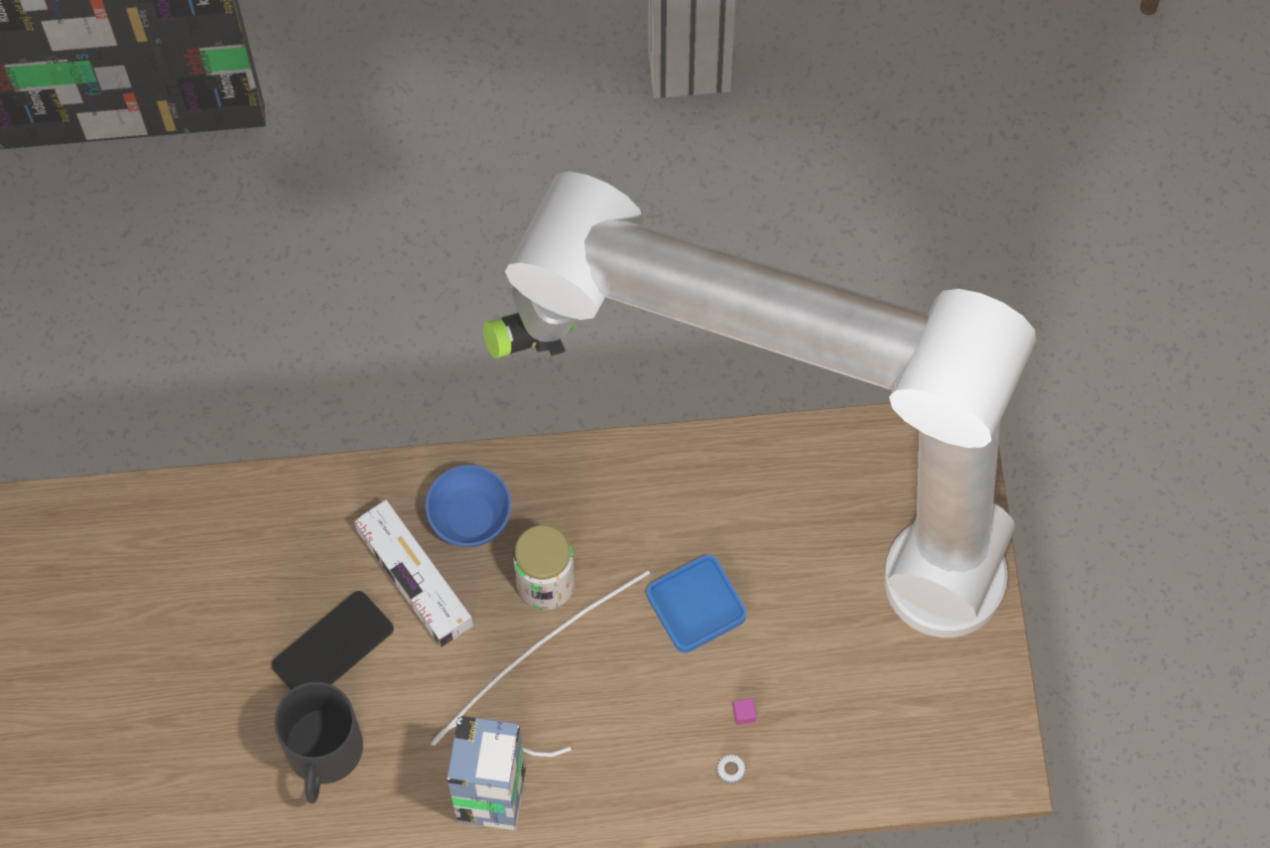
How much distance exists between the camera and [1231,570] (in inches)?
178.28

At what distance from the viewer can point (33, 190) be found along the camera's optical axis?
187.77 inches

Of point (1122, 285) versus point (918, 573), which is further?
point (1122, 285)

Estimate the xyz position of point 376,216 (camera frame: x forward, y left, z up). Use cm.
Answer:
(474.9, 40.9, 32.7)

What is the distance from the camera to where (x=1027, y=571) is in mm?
4529

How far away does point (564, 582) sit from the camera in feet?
11.460

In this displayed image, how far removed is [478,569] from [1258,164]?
177.6cm

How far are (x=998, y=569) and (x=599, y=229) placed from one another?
697 mm

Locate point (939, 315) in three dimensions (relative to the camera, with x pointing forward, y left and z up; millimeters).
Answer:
(2989, -303, 108)

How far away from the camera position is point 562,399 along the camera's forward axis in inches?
182.46

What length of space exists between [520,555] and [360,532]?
0.230 m

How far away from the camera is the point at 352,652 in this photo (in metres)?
3.537

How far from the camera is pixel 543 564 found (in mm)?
3456

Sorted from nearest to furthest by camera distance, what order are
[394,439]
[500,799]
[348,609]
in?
[500,799] < [348,609] < [394,439]

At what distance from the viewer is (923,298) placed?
469.4cm

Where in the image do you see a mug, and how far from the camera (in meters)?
(318, 735), 3.505 meters

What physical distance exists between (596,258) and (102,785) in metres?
0.885

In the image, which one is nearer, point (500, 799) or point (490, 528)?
point (500, 799)
